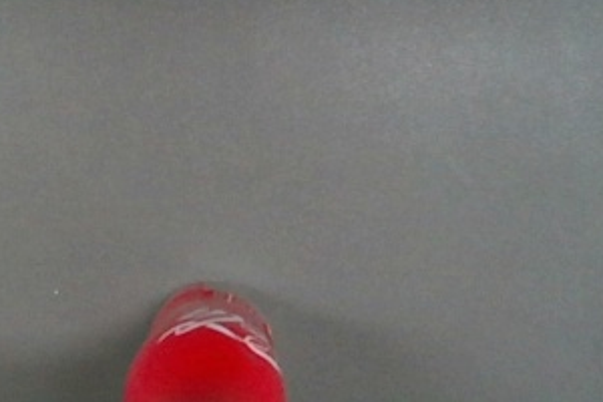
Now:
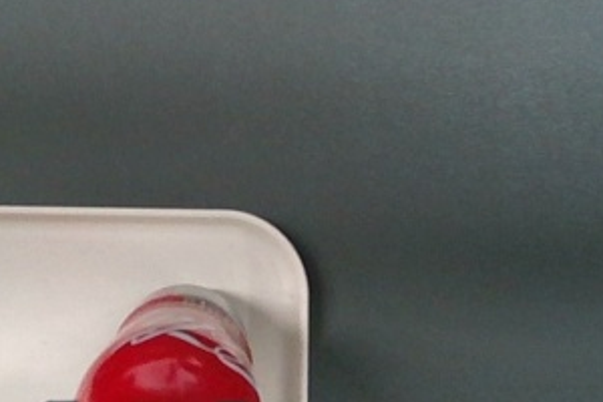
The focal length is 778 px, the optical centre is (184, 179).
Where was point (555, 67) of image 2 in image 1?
out of view
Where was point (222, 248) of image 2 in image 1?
out of view
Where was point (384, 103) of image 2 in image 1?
out of view
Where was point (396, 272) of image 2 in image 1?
out of view
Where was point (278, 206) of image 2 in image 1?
out of view
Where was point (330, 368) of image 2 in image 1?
out of view
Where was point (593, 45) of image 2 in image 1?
out of view
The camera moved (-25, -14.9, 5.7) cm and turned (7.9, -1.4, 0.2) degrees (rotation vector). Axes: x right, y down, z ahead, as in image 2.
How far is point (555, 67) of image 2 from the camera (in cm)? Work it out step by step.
Same point in image 1: out of view, so can't triangulate
Estimated depth: about 33.5 cm
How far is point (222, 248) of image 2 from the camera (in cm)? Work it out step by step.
Same point in image 1: out of view, so can't triangulate
Estimated depth: about 33.2 cm
